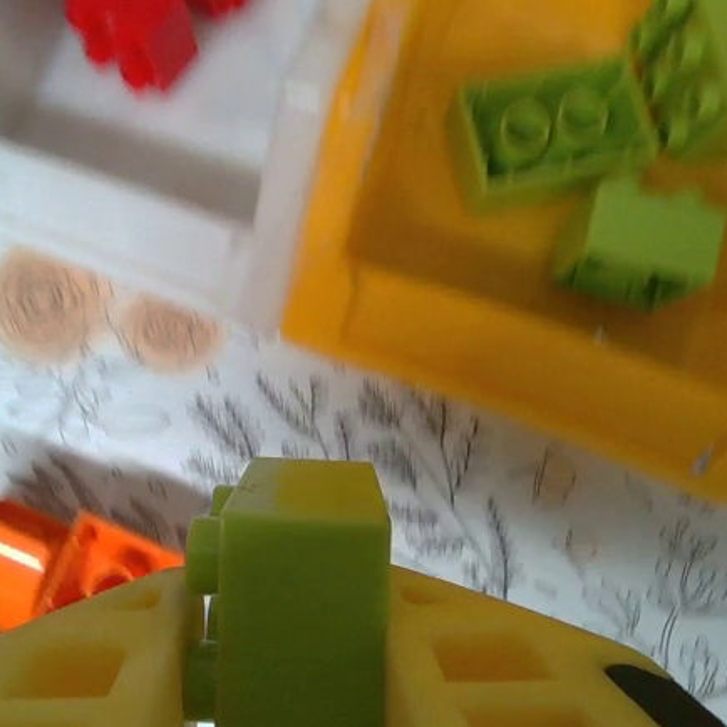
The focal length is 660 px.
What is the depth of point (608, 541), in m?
0.18
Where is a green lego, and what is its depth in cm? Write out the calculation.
Pixel: (290, 674)
Opposite edges: (211, 604), (387, 606)
Span in the image = √((387 − 211)² + (606 − 604)²) = 176 px
Physical span ≈ 1.9 cm
Distance = focal length × physical span / span in the image = 660 × 1.9 / 176 = 7.1 cm
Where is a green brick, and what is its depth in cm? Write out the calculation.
Pixel: (540, 134)
Opposite edges: (453, 151), (649, 116)
Span in the image = √((649 − 453)² + (151 − 116)²) = 199 px
Physical span ≈ 5.2 cm
Distance = focal length × physical span / span in the image = 660 × 5.2 / 199 = 17.2 cm
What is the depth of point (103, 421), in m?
0.20
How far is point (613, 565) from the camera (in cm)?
17.8
